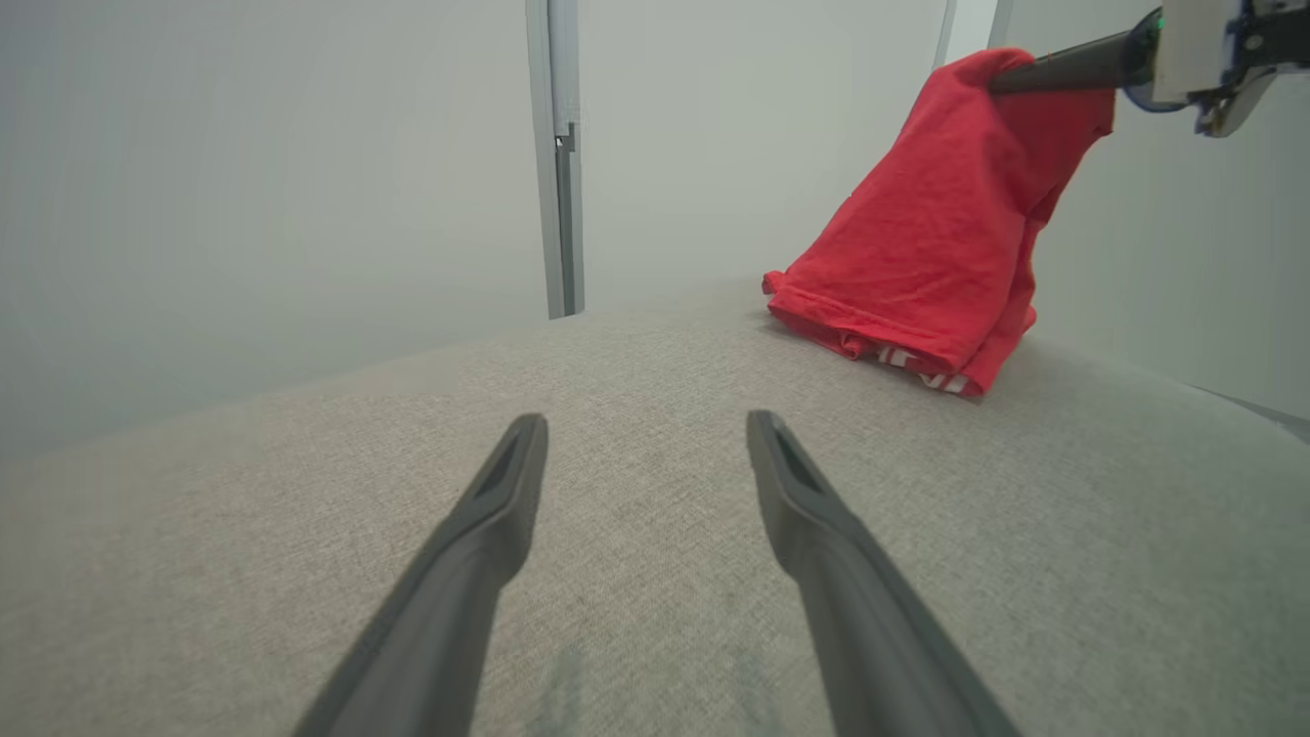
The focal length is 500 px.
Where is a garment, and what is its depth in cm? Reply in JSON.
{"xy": [943, 246], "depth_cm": 29.5}
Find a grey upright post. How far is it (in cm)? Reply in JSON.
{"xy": [557, 153], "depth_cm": 65.6}
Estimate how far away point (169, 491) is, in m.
0.194
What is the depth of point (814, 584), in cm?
7.5
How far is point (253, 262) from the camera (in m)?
0.473
